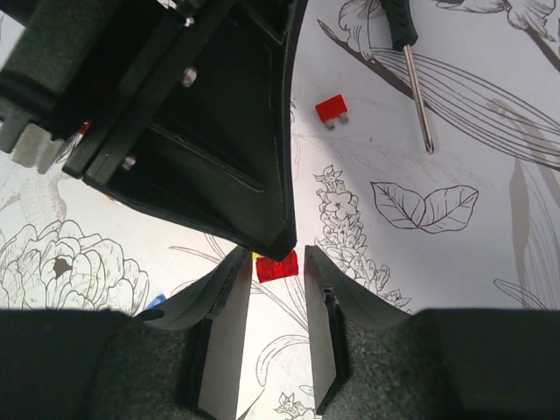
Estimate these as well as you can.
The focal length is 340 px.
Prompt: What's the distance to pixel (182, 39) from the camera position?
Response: 81 millimeters

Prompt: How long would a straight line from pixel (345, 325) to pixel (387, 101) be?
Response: 194 millimeters

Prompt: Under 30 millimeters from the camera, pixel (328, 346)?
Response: no

